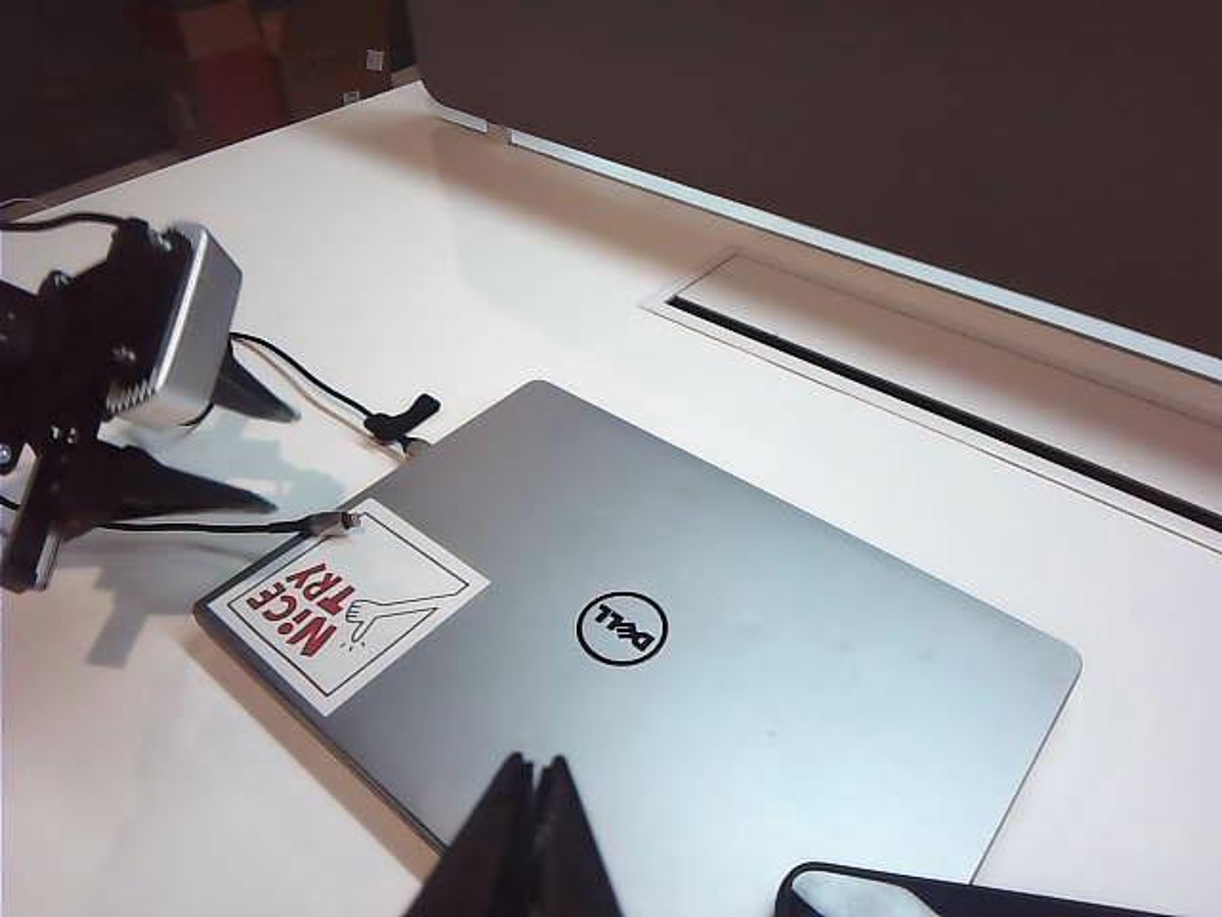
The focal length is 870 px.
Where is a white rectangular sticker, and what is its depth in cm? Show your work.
Location: (340, 602)
Edge pixels: (266, 661), (423, 534)
Size in pixels = sqrt((423 - 266)**2 + (661 - 534)**2) = 202 px
Physical size ~ 9.1 cm
Distance = focal length * physical size / size in pixels = 870 * 9.1 / 202 = 39.2 cm
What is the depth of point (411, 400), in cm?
54.6
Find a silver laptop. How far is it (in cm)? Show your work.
Location: (766, 696)
Edge pixels: (345, 539), (980, 856)
Size in pixels = sqrt((980 - 345)**2 + (856 - 539)**2) = 710 px
Physical size ~ 30.4 cm
Distance = focal length * physical size / size in pixels = 870 * 30.4 / 710 = 37.3 cm
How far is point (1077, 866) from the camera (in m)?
0.322
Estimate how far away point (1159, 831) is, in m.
0.331
